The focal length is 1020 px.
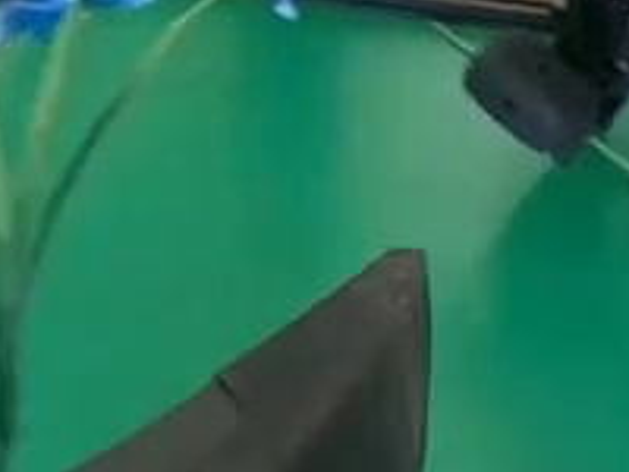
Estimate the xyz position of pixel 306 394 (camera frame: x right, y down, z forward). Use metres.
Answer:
(0.000, 0.011, 0.075)

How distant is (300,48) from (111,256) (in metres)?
0.20

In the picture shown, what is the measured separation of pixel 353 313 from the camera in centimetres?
8.9

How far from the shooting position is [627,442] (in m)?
0.48

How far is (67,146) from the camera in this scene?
600mm

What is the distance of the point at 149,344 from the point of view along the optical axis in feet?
1.69

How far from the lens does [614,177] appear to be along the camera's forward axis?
59.4 centimetres

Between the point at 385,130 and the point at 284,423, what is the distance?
0.55 m

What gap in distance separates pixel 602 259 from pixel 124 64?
1.026ft

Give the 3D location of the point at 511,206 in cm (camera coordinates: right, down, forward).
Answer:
(11.3, -1.7, 57.8)

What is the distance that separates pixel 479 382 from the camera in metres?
0.50

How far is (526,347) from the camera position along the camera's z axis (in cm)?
51.4

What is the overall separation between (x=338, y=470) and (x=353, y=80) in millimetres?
583

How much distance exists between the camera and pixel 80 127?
2.003 ft

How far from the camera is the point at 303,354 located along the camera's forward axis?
82 millimetres

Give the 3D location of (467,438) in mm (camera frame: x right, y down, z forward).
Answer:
(72, 94, 481)
